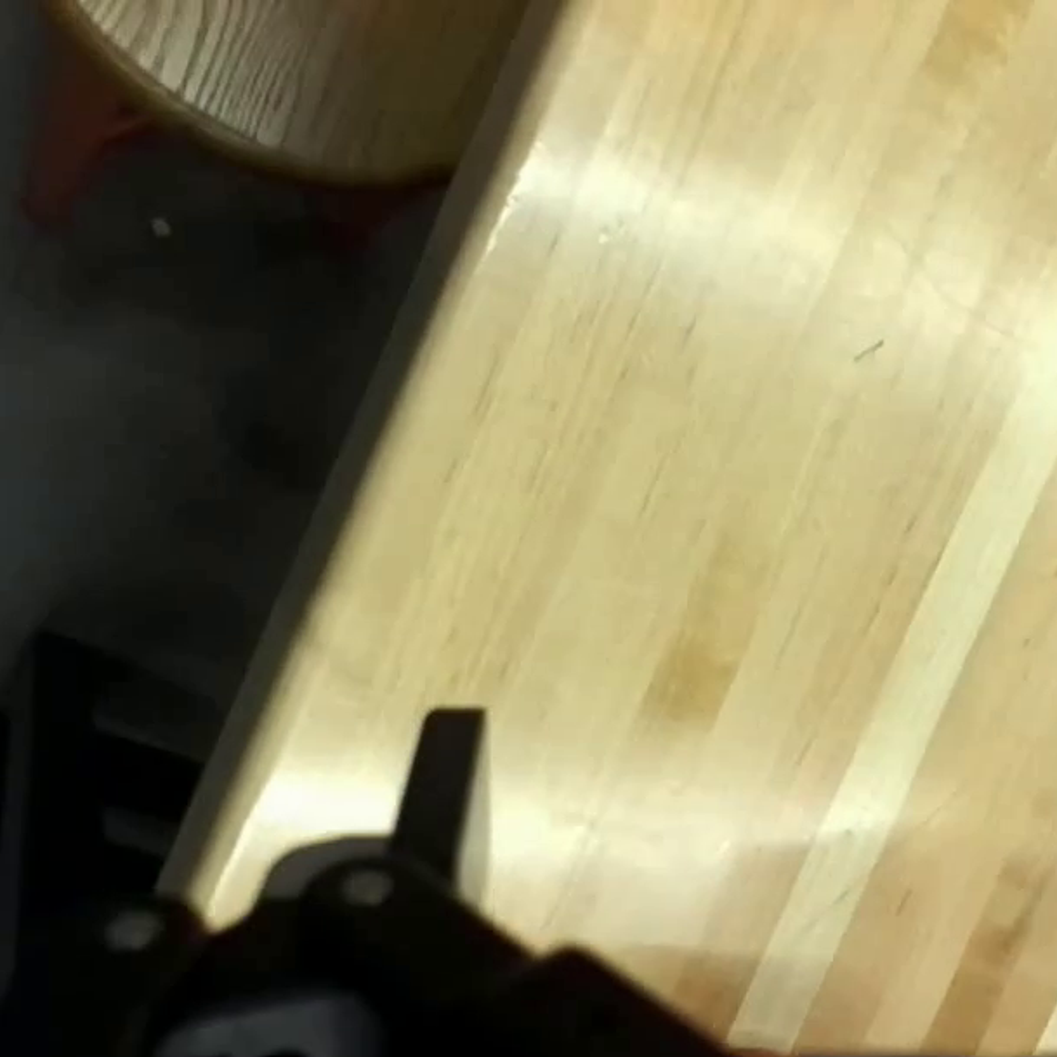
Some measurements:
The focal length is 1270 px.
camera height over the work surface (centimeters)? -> 31.9 centimetres
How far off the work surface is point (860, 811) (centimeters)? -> 0.0 centimetres
